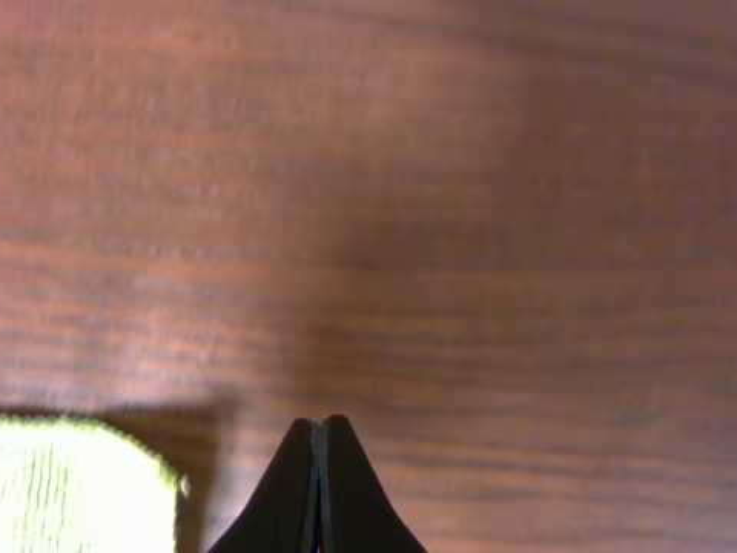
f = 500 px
Query: Checking: how far is the spot at pixel (x=80, y=354) from my camera right now? No need to be exact.
Result: 12 centimeters
Query: Between the spot at pixel (x=375, y=80) and the spot at pixel (x=324, y=433), which is at greater depth?
Result: the spot at pixel (x=375, y=80)
Query: Estimate the distance that separates the spot at pixel (x=375, y=80) and the spot at pixel (x=169, y=455). No need to be exact.
Result: 11 centimeters
